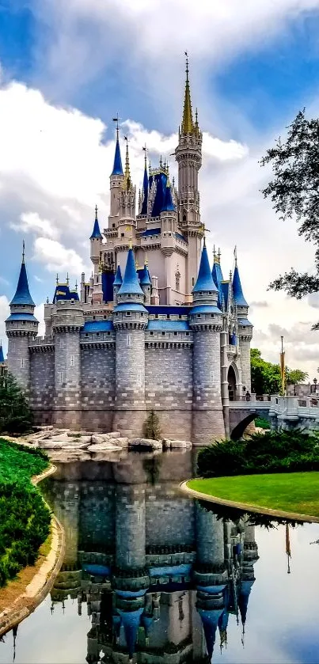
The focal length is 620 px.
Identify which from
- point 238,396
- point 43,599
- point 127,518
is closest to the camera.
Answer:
point 43,599

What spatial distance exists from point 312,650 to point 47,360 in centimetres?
4090

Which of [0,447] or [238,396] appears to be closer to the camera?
[0,447]

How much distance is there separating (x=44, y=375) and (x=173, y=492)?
2860 centimetres

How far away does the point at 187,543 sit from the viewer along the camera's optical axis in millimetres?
14773

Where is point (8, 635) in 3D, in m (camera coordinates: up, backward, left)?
(-4.56, -9.23, 2.27)

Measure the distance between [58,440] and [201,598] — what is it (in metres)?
28.2

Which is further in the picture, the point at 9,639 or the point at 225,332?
the point at 225,332

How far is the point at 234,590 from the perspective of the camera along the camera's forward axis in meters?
11.3

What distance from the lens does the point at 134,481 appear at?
79.7ft

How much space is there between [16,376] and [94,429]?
840 centimetres

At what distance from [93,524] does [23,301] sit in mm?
34695

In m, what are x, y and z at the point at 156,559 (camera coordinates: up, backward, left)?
(-5.08, -13.77, 0.07)

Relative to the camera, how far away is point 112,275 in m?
55.4

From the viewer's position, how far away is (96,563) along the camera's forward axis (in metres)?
13.4

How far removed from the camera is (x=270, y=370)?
240ft

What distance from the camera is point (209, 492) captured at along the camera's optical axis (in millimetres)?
19531

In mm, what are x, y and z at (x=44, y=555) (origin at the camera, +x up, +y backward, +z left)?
(-4723, -13016, 2428)

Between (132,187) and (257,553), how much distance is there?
4682 centimetres

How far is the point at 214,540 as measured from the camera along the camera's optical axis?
1474cm

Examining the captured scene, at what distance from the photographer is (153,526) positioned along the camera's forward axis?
16.4 meters

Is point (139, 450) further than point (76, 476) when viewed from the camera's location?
Yes

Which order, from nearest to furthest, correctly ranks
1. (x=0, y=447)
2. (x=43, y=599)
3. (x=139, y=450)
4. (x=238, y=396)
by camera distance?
(x=43, y=599), (x=0, y=447), (x=139, y=450), (x=238, y=396)
